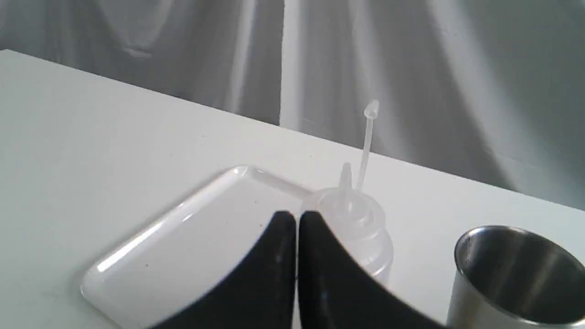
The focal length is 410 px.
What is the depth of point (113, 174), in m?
0.546
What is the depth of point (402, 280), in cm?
43.9
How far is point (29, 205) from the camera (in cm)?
47.9
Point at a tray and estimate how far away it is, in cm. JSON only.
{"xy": [155, 274], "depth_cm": 41.1}
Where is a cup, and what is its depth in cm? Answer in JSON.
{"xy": [518, 286], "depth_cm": 32.0}
